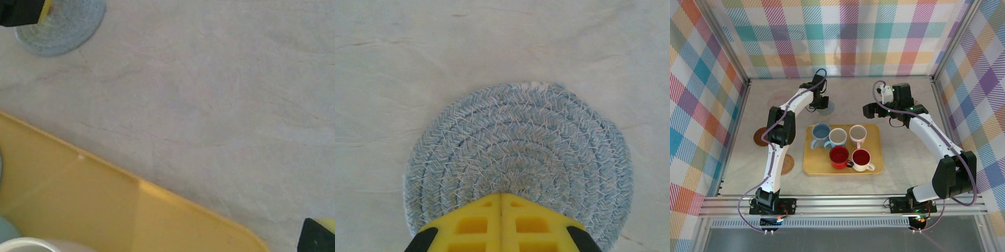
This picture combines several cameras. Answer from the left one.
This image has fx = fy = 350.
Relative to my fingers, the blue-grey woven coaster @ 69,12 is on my left.
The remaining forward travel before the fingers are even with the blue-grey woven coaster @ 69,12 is 0.32 m.
